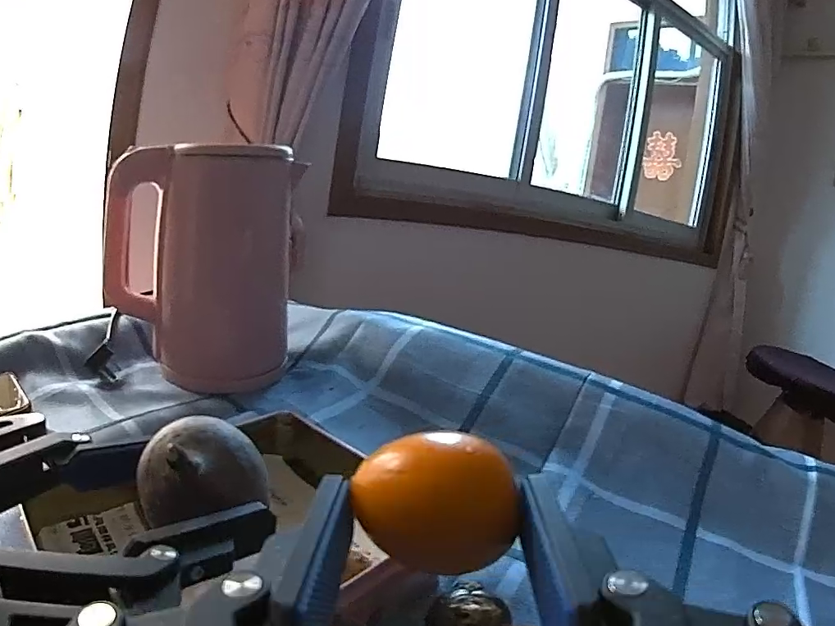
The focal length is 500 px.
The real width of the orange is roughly 3.7 cm.
